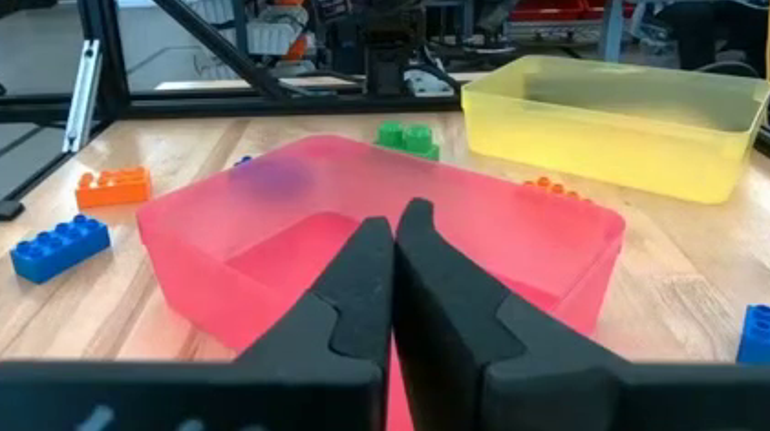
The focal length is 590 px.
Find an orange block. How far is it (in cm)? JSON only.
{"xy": [119, 187], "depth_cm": 54.4}
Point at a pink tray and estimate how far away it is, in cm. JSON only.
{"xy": [245, 232], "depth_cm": 45.4}
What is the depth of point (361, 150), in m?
0.48
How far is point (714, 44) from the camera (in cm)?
300.4
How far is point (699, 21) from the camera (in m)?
2.98
